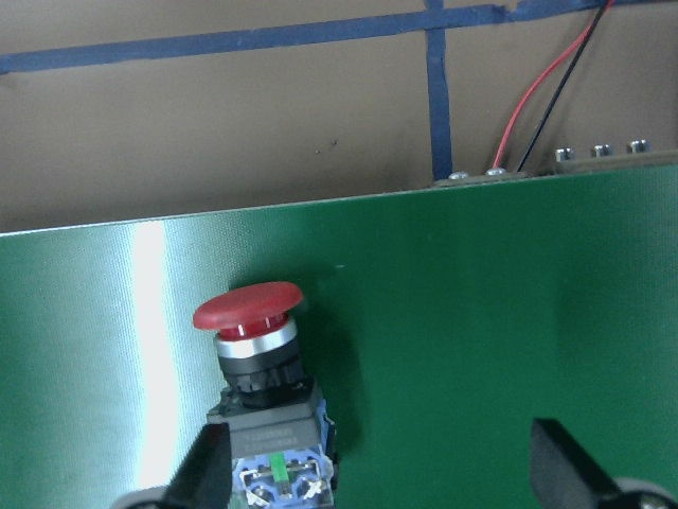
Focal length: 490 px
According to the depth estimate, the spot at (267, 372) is 172 mm from the camera.
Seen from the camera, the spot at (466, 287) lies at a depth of 190 mm.
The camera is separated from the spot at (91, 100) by 260 mm.
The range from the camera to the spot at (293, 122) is 256 mm.
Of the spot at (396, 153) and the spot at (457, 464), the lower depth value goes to the spot at (457, 464).
